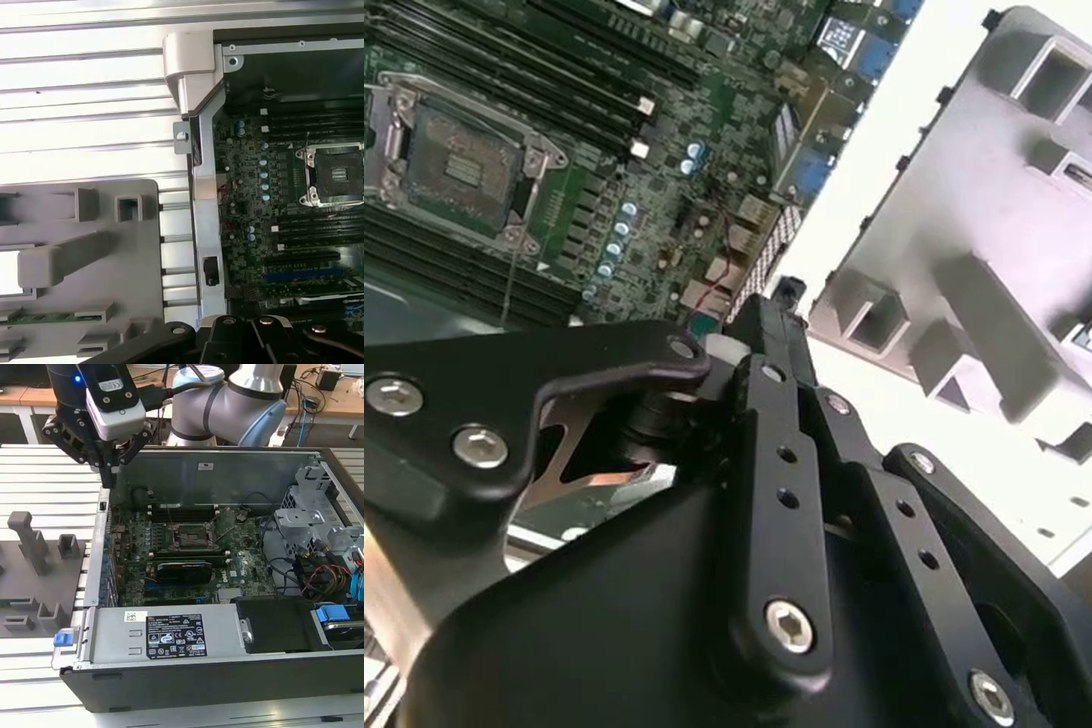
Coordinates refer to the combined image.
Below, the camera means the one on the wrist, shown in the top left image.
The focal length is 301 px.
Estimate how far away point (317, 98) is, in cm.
35.9
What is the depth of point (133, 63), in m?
0.380
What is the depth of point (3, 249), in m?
0.349
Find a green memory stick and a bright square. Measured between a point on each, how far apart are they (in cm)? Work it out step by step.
Green memory stick: pixel (27, 319), depth ~ 34.6 cm
Bright square: pixel (3, 271), depth ~ 34.5 cm
Gap in the image plane ~ 6.3 cm
Depth gap = 34.6 - 34.5 = 0.1 cm
Distance = sqrt(gap in the image plane**2 + depth gap**2) = sqrt(6.3**2 + 0.1**2) = 6.3 cm
